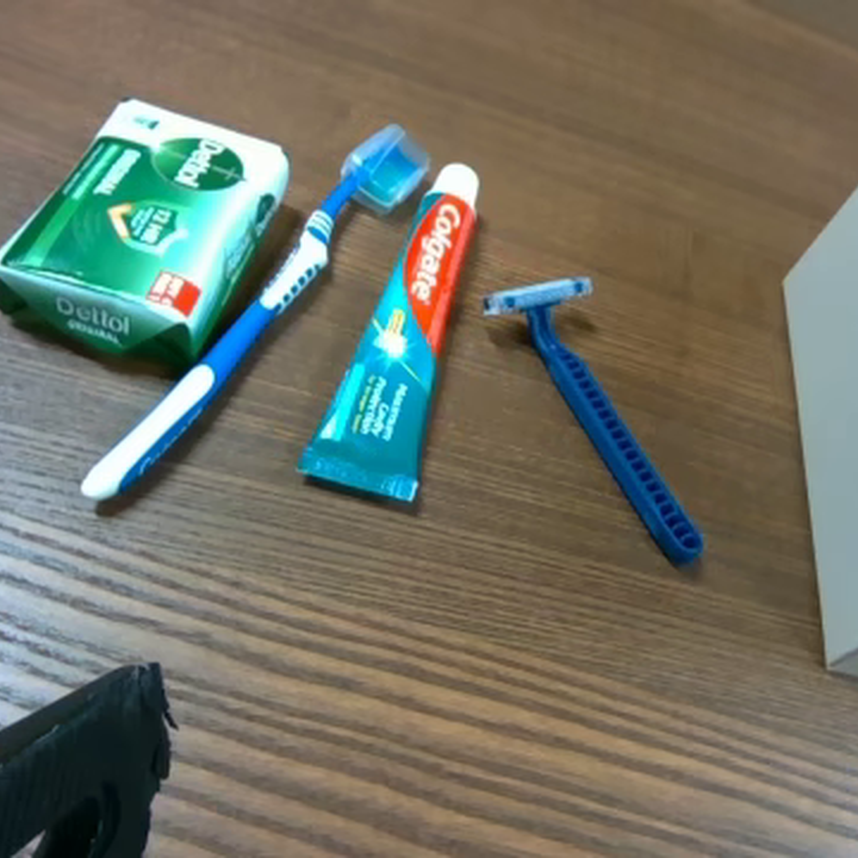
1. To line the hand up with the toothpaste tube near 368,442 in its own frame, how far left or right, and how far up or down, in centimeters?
5.2 centimeters left, 3.2 centimeters down.
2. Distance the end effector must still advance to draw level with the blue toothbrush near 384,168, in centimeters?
Approx. 24.2 centimeters.
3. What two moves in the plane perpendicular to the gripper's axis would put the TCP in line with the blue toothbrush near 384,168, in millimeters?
61 millimeters left, 32 millimeters up.
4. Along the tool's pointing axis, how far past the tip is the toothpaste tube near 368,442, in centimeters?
Approx. 13.4 centimeters.
